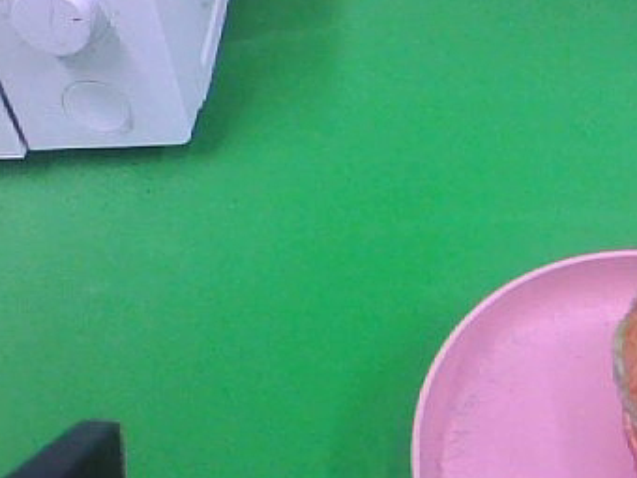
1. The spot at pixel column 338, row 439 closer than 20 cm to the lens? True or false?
false
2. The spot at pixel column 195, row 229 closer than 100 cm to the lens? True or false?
true
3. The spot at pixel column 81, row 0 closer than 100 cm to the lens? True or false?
true
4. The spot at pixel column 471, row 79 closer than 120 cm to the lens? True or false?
true
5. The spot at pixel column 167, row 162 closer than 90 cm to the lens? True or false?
true
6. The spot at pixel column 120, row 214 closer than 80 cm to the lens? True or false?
true
